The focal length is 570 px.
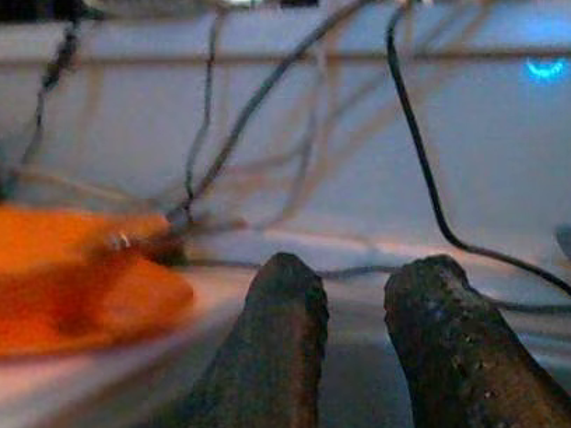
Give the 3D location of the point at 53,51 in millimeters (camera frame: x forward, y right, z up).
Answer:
(600, -238, 168)

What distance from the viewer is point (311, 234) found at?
506 mm

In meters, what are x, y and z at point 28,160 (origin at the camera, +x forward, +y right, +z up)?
(0.662, -0.292, 0.061)

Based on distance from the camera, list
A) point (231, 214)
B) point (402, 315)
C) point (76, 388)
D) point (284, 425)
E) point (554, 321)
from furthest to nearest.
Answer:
point (231, 214) > point (554, 321) > point (76, 388) > point (402, 315) > point (284, 425)

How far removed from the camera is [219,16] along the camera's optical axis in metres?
0.498

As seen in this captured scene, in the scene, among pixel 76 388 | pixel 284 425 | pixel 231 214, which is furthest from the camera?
pixel 231 214

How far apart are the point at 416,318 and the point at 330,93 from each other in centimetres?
39.7

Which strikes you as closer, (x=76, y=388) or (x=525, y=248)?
(x=76, y=388)

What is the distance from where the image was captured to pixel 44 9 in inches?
27.42

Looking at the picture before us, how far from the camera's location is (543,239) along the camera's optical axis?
1.311 ft

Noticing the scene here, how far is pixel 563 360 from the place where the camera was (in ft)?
1.111

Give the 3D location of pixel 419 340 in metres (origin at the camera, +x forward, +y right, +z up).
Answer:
(0.079, 0.019, -0.018)

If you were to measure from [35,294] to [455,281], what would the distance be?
0.318 m

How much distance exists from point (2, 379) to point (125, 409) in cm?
8.2

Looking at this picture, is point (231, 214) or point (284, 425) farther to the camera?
point (231, 214)

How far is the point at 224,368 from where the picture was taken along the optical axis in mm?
70

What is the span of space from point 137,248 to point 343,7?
24.8cm

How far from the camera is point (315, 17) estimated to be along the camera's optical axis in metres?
0.458

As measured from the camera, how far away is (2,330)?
367 millimetres

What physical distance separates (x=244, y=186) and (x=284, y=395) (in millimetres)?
461

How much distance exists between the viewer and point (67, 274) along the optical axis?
34.2cm

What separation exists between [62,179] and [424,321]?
2.021 ft

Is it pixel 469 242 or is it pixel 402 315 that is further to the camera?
pixel 469 242
